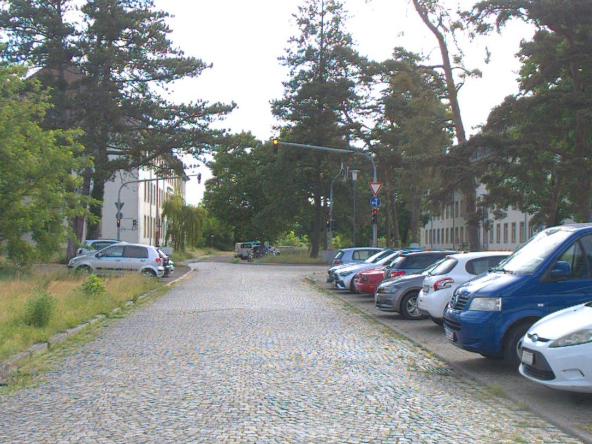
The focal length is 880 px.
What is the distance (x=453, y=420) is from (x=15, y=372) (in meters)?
6.00

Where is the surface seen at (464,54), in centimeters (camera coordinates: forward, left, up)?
(5252, -992, 938)

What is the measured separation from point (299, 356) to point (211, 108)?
43.1 m

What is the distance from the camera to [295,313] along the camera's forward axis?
2030 cm

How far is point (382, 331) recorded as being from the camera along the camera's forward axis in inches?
673

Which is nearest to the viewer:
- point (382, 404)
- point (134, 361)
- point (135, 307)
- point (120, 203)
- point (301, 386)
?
point (382, 404)

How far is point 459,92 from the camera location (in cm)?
5213

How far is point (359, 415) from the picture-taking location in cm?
825

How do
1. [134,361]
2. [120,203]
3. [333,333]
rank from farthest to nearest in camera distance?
[120,203], [333,333], [134,361]

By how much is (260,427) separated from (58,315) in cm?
963

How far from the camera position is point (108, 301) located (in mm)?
20874

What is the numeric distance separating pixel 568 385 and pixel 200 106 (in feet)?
155

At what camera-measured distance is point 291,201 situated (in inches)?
2998

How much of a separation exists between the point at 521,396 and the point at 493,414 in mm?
1209

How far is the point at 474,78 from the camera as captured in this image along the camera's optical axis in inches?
2042

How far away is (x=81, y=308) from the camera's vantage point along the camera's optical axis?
17893mm

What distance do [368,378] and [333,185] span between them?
65.1 m

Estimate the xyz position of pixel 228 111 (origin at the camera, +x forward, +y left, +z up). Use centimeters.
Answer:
(5659, 432, 672)

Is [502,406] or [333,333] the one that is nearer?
[502,406]

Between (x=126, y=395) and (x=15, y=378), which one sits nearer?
(x=126, y=395)

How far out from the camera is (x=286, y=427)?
298 inches

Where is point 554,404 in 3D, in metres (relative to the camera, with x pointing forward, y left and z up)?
(9.33, -2.72, -1.84)

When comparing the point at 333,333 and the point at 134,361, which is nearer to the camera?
the point at 134,361
